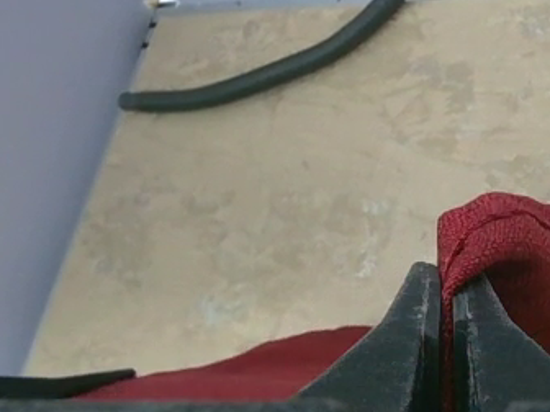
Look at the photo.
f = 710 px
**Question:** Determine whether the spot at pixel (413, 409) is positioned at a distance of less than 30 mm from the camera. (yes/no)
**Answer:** No

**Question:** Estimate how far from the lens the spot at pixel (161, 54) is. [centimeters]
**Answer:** About 90.7 cm

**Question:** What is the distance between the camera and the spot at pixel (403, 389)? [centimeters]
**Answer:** About 8.1 cm

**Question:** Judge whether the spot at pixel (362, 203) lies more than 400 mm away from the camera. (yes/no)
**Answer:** Yes

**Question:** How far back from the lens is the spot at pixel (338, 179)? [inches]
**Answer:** About 27.1 in

